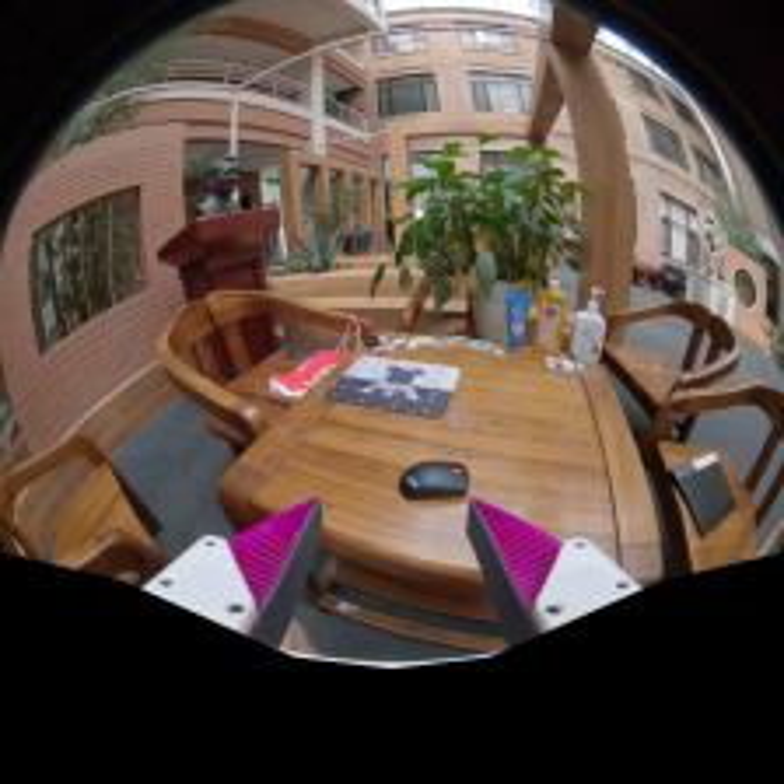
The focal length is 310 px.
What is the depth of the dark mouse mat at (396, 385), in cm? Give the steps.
Real span ≈ 23.9 cm
Opposite edges: (342, 379), (450, 392)
Span in the image = sqrt((450 - 342)^2 + (392 - 379)^2) = 109 px
Distance = focal length * real span / span in the image = 310 * 23.9 / 109 = 68.0 cm
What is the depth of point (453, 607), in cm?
59.9
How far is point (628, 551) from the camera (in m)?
0.26
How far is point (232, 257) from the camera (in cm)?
143.4
